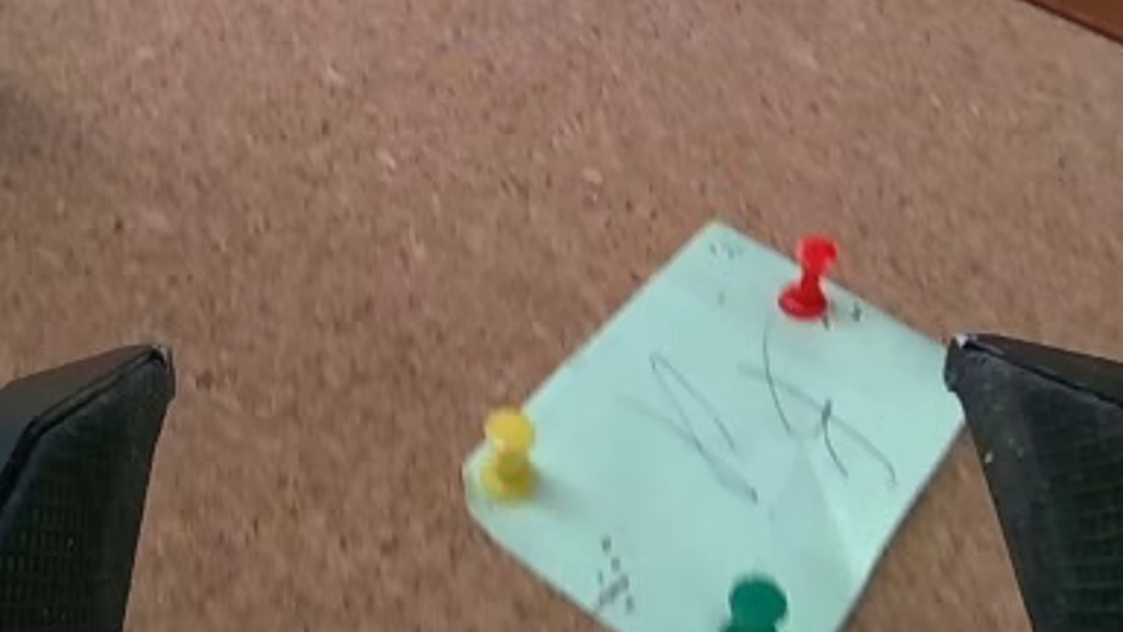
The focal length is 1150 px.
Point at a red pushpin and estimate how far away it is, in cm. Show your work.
Pixel: (811, 276)
Edge pixels: (801, 321), (813, 234)
Size in the image = sqrt((813 - 801)^2 + (321 - 234)^2) = 88 px
True size: about 1.4 cm
Distance = focal length * true size / size in the image = 1150 * 1.4 / 88 = 18.3 cm
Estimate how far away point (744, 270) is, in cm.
18.9
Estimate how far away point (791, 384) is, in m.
0.172
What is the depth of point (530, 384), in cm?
16.8
